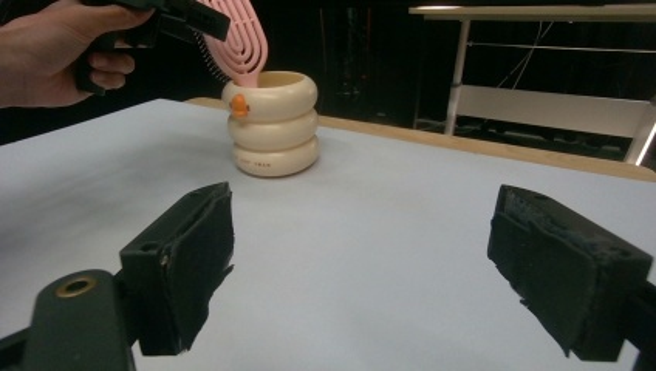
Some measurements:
**Question:** Tell me the distance from the camera to the cream holder. A rough figure will do.
**Answer:** around 13 inches

**Question:** For my lab report, what is the width of the cream holder? A rough figure will do.
**Answer:** around 4 inches

